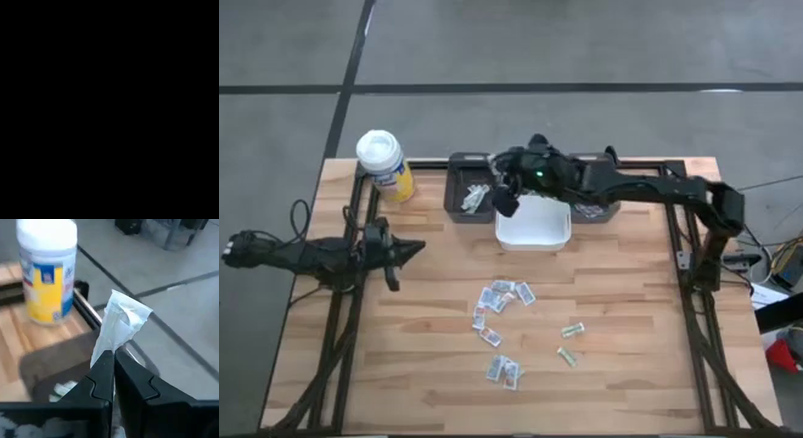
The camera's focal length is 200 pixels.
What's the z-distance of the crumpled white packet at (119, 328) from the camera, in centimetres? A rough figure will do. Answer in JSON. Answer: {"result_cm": 11}
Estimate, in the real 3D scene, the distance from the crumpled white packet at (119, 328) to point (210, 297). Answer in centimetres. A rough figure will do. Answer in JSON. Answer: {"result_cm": 254}
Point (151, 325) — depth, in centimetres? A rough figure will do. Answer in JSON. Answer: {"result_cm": 182}
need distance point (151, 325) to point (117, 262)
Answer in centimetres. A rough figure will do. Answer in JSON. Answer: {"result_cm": 112}
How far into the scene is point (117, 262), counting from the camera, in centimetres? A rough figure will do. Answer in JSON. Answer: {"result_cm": 254}
